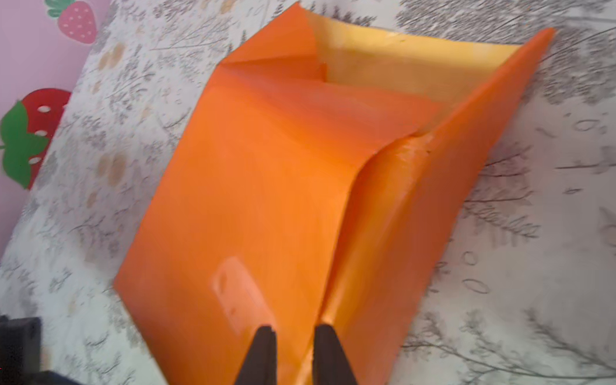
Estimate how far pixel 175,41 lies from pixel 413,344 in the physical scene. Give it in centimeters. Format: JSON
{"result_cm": 37}
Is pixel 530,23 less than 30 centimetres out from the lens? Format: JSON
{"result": true}
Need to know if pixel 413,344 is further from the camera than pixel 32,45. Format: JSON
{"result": false}
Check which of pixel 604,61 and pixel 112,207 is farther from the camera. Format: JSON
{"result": "pixel 112,207"}
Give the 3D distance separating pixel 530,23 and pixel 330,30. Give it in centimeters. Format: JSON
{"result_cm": 12}
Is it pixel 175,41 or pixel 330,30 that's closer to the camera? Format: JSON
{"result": "pixel 330,30"}
